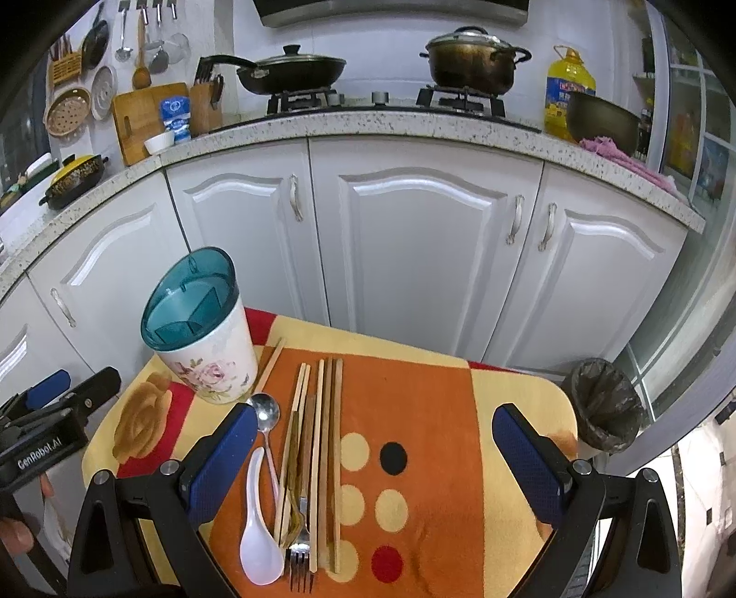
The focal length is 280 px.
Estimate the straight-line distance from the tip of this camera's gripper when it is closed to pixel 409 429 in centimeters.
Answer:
16.5

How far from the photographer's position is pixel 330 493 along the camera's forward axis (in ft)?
0.75

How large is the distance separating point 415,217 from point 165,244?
670mm

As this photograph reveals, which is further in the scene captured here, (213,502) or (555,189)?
(555,189)

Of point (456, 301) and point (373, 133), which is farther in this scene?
point (456, 301)

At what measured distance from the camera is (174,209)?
61.2 centimetres

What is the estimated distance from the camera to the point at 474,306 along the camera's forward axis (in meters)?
0.64

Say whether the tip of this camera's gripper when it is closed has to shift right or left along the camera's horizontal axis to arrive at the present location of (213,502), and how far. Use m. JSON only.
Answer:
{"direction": "left", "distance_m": 0.051}

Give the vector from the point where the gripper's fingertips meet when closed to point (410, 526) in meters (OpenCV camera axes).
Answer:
(0.034, 0.141, 0.074)

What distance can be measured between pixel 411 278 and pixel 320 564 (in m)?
0.57

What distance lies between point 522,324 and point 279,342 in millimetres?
574

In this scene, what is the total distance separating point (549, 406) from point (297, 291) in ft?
2.14

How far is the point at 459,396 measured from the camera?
0.980 feet

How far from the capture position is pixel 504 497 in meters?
0.21

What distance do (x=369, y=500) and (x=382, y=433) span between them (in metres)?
0.07

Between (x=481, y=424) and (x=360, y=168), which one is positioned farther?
(x=360, y=168)

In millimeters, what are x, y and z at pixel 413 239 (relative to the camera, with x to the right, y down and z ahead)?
(89, -178, 559)

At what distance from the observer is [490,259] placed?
543 mm

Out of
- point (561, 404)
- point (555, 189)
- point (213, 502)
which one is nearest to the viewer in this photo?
point (213, 502)

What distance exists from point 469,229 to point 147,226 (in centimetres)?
78.1

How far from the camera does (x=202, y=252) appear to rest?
267 mm

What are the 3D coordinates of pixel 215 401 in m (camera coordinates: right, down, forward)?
(-0.181, 0.087, 0.288)

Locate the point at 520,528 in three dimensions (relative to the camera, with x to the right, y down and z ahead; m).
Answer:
(0.140, 0.190, 0.188)

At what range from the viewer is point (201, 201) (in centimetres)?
58.9

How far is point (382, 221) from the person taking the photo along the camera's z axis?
1.789 feet

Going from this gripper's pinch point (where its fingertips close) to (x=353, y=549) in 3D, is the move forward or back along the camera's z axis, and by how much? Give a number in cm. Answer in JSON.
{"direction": "forward", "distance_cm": 6.0}

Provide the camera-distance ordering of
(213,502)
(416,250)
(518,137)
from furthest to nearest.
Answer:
(416,250) → (518,137) → (213,502)
